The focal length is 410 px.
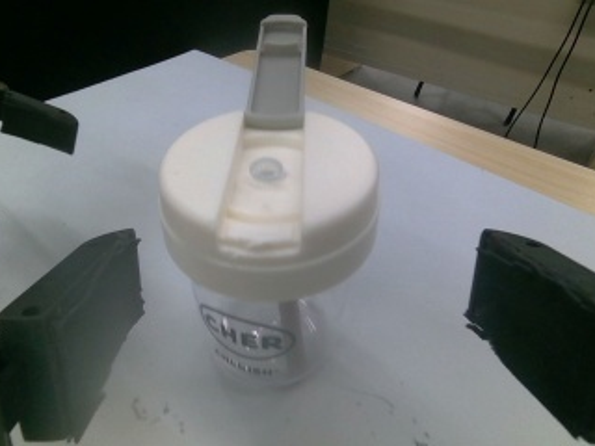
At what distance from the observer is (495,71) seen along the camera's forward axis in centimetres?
129.6

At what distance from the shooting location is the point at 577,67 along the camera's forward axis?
117.1 cm

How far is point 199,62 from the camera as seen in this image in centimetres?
50.1

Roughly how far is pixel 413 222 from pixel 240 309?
0.584 ft

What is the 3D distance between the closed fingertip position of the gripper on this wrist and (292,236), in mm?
9

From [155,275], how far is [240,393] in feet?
0.312

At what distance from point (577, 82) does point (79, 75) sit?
1.288 meters

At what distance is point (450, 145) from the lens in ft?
1.337

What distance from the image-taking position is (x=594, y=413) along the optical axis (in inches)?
2.74

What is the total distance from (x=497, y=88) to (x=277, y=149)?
4.565ft

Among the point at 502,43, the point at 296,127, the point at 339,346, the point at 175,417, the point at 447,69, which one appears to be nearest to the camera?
the point at 296,127

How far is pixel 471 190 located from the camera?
1.047 ft

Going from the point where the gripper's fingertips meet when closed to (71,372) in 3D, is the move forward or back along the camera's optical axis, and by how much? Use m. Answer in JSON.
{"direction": "back", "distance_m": 0.050}

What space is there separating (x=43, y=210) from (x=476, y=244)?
1.023ft

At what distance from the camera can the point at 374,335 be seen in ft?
0.733

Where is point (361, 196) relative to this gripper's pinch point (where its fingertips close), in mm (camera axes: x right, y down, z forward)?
(19, -15, 17)

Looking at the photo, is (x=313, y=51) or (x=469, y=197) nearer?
(x=469, y=197)

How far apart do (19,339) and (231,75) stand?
0.458 meters

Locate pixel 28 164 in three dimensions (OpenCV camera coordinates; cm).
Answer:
(-23.4, -5.1, 33.5)

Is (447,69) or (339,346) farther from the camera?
(447,69)

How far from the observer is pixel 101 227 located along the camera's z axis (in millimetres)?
280

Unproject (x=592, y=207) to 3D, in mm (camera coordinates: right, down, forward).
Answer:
(237, -13, 342)

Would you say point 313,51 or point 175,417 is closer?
point 175,417

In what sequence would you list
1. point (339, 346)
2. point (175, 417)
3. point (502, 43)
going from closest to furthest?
point (175, 417) < point (339, 346) < point (502, 43)

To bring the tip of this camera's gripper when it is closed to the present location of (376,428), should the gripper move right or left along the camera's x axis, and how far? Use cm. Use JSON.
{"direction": "right", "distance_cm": 3.5}

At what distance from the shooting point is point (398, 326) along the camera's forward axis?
229mm

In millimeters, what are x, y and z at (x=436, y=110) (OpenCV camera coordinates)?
(606, -496, 1822)
